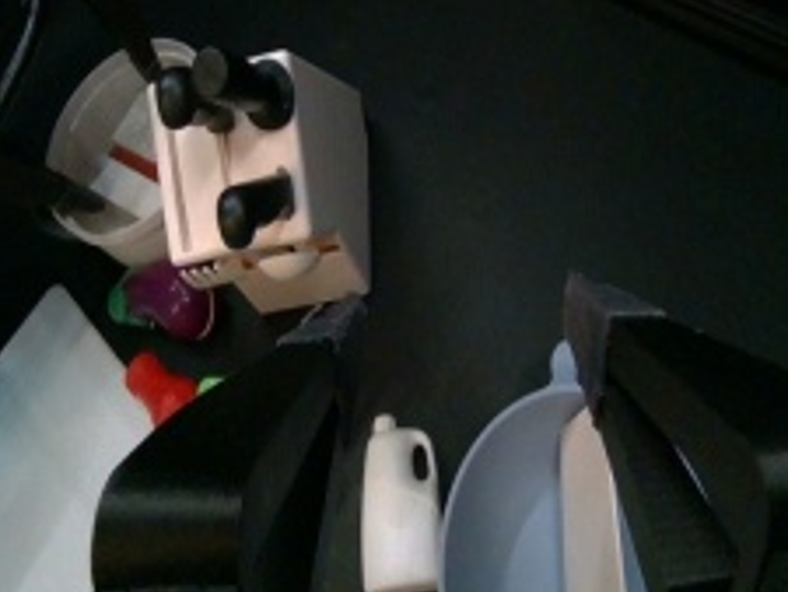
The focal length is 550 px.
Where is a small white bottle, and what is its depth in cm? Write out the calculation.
Location: (401, 516)
Opposite edges: (362, 506), (436, 506)
Size in the image = 436 - 362 = 74 px
Real size ≈ 4.0 cm
Depth = focal length * real size / size in the image = 550 * 4.0 / 74 = 29.7 cm
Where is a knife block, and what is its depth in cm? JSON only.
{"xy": [327, 145], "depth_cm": 30.1}
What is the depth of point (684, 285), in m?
0.328
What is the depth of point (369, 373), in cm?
34.5
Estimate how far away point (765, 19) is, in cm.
36.5
